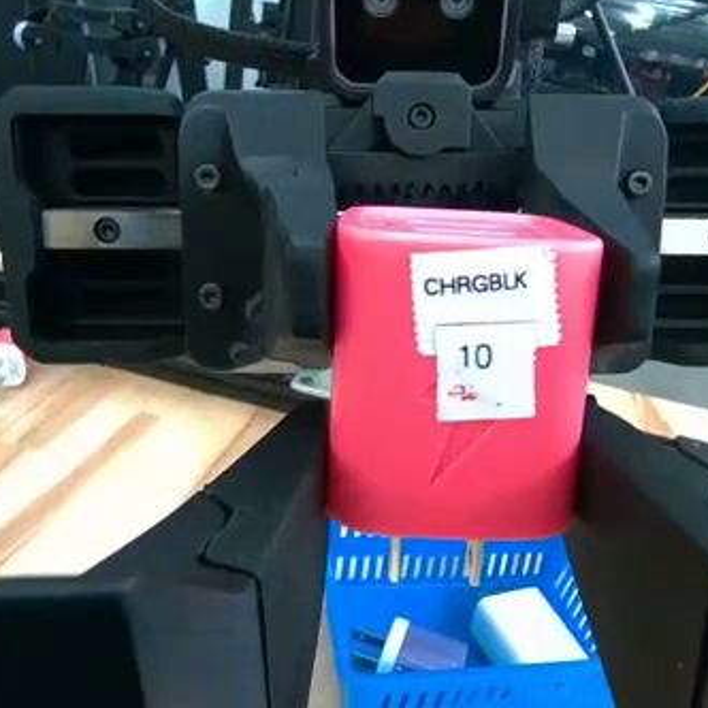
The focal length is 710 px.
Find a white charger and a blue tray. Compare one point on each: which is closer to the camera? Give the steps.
White charger: at (519, 632), depth ≈ 30.9 cm
Blue tray: at (429, 598), depth ≈ 34.9 cm
Depths: 30.9 < 34.9
Closer: white charger
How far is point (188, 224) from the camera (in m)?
0.140
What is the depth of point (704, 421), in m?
0.588
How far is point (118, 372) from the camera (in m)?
0.527
